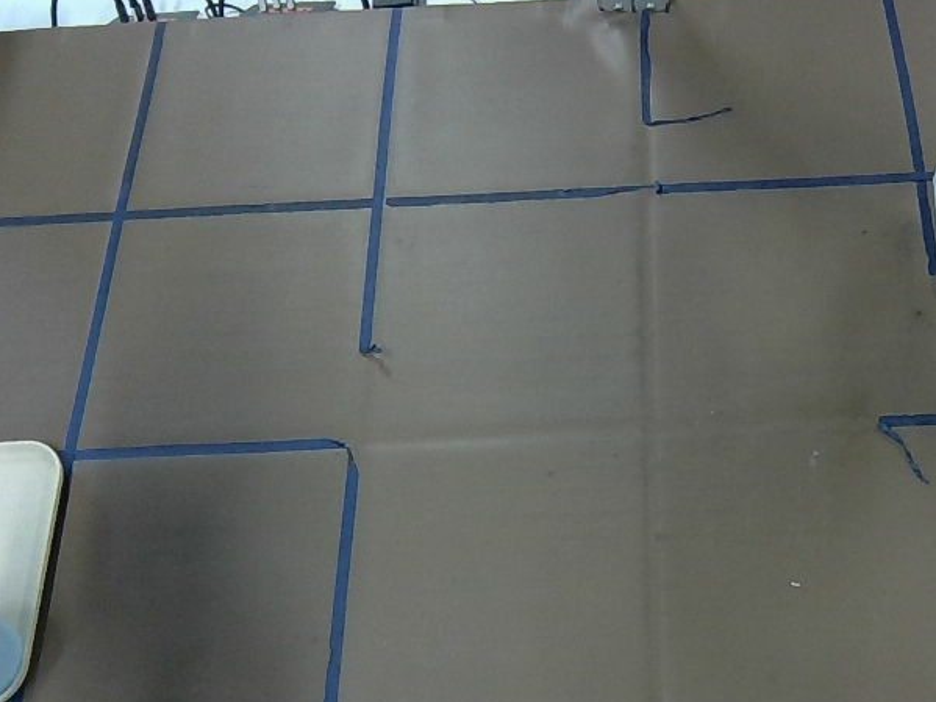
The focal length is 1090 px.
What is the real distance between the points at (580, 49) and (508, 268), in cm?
25.4
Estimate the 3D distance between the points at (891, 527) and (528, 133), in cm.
49.3
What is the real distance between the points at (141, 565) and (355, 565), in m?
0.17
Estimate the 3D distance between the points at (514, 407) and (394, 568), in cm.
16.3
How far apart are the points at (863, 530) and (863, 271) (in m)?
0.24
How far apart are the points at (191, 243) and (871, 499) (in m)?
0.64
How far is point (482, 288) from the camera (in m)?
0.95
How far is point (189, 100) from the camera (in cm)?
105.6
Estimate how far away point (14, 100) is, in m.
1.08
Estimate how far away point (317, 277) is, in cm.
96.5
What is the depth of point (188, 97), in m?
1.06
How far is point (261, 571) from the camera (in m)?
0.86
